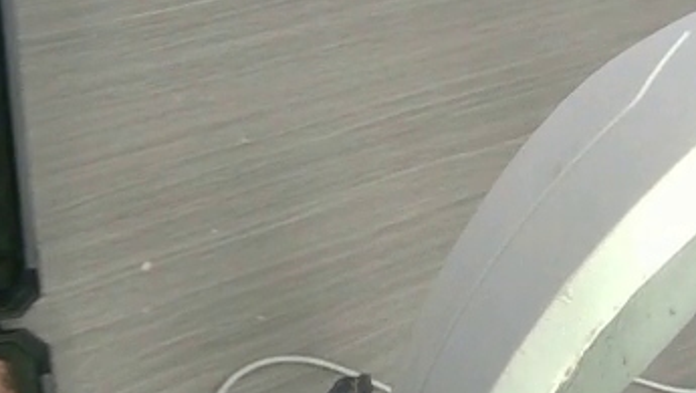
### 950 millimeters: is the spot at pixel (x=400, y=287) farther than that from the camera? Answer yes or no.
No

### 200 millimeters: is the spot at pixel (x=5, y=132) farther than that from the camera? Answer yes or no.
Yes

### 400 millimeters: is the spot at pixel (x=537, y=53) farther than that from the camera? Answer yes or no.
Yes

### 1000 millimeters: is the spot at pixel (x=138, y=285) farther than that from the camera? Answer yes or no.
No

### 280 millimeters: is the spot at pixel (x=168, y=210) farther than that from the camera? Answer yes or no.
Yes

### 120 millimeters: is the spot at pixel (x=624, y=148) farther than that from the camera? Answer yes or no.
No

